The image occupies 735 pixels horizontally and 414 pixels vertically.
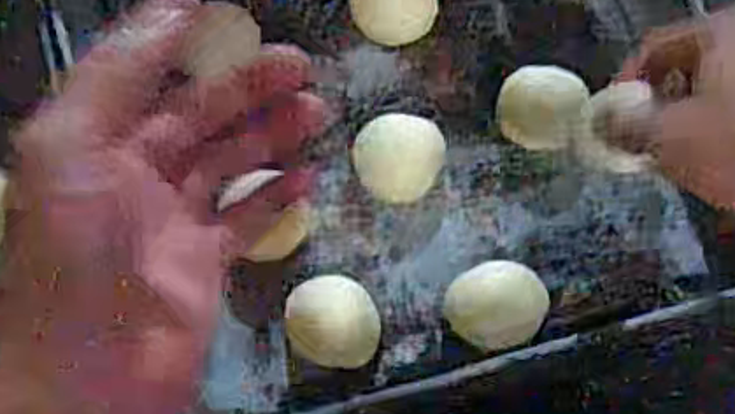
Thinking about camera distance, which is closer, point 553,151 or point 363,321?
point 363,321

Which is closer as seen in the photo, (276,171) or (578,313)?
(578,313)

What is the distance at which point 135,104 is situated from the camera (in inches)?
27.32

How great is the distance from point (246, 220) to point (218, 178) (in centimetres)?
3.8

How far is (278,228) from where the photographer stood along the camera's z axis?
25.80 inches

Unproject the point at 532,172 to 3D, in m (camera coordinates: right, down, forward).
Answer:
(0.107, -0.021, 0.656)

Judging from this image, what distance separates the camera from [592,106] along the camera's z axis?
2.133 feet

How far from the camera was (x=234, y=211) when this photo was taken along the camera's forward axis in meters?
0.665

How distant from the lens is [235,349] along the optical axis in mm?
623

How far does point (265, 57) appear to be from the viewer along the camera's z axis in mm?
712

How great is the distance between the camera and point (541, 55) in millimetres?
691

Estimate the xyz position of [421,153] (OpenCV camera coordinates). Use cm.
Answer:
(3.5, -3.4, 66.0)

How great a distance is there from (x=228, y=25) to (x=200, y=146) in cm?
9.9

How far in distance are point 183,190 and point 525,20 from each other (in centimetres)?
26.0

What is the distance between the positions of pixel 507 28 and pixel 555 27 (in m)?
0.032

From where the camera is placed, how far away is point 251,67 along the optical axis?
0.709 m

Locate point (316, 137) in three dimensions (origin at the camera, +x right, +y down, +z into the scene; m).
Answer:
(-0.035, -0.047, 0.685)

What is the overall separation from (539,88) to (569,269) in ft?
0.389

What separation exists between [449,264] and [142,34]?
281 mm

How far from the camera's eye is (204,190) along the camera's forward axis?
2.200 feet
